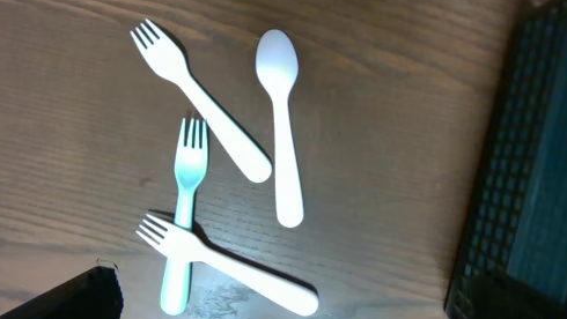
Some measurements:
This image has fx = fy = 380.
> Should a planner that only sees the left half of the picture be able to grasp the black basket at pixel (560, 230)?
no
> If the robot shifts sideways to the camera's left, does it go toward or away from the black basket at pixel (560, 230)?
away from
